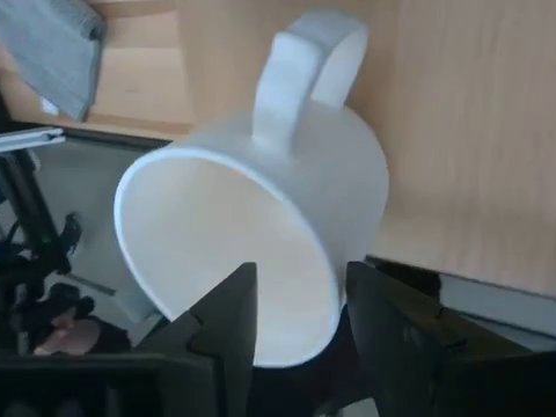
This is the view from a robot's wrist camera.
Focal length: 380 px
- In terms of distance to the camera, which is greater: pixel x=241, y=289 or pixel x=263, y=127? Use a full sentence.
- Out of pixel x=241, y=289 and pixel x=263, y=127, the one further from the camera is pixel x=263, y=127.
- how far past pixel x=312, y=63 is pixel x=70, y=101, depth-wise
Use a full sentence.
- The depth offset of pixel x=70, y=101 relative to pixel x=312, y=63 is 0.353 m.
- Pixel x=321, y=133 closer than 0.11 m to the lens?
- no
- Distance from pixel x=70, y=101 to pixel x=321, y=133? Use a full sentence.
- The distance separating pixel x=321, y=133 and pixel x=70, y=101 is roughly 0.436 m.
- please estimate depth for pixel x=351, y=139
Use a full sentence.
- From the viewpoint of this photo, pixel x=351, y=139 is 0.161 m away.
